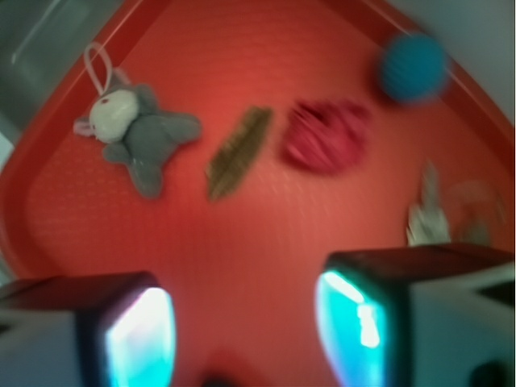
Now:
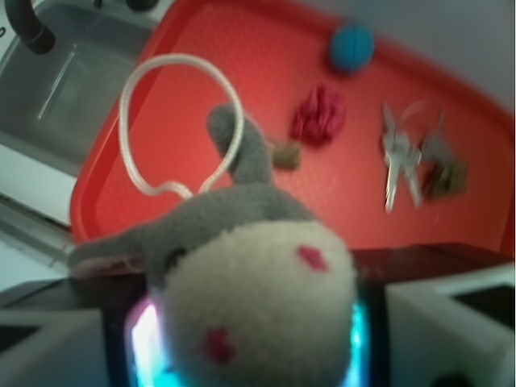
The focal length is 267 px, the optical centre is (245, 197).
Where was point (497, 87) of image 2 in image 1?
out of view
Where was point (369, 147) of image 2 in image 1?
[391, 218]
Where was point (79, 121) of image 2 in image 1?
[38, 74]
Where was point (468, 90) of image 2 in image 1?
out of view
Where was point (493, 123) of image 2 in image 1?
out of view
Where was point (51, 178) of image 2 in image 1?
out of view
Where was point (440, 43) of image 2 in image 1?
out of view
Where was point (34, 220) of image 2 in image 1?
out of view
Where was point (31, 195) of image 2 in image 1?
out of view
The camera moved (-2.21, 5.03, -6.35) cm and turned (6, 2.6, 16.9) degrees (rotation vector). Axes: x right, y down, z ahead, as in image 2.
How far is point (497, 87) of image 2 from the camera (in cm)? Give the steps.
In image 1: out of view, so can't triangulate
Estimated depth ≈ 24.5 cm
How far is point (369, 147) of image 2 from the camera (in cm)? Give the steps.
In image 1: (391, 218)
Lens distortion: small
With the camera's turn undone = (391, 218) rotated by (-6, -2.6, -16.9) degrees = (380, 204)
Shift in y = 204 - 147 = 57 px
Pixels from centre = 204 - 197 = 7 px
Depth = (focal length * move down - pixels from centre * move ahead) / shift = (267 * 5.03 - 7 * (-6.35)) / 57 = (1343.01 - (-44.45)) / 57 = 1387.46 / 57 = 24.3 cm
